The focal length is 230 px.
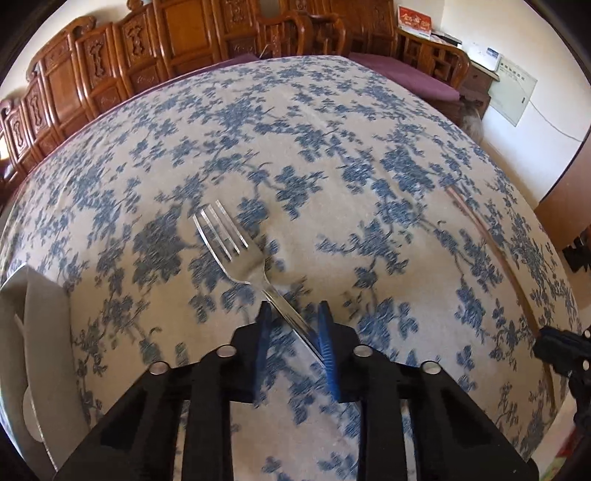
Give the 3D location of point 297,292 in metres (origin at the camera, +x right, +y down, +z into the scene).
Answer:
(0.001, 0.025, 0.135)

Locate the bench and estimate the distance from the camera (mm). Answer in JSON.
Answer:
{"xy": [406, 75], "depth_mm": 616}

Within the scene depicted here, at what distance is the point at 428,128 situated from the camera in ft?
0.784

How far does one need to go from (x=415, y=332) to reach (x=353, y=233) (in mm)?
79

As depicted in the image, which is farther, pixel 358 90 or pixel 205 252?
pixel 358 90

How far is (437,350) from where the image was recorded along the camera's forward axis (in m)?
0.114

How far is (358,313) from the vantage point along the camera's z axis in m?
0.129

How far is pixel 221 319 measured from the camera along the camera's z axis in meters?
0.127

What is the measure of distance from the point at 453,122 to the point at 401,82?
0.440 meters

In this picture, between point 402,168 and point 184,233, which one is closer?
point 184,233

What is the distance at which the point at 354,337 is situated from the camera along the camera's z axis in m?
0.089

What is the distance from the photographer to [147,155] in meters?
0.211

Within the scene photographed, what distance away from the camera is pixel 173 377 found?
66 millimetres

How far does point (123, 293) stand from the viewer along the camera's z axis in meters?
0.132

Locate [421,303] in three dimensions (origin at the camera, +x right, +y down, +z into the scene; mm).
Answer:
(83, 34, 130)

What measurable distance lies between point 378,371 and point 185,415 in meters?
0.111

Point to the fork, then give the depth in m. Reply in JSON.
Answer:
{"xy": [236, 248], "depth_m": 0.150}

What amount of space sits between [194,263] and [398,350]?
0.468 feet

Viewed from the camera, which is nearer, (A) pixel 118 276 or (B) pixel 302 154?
(A) pixel 118 276
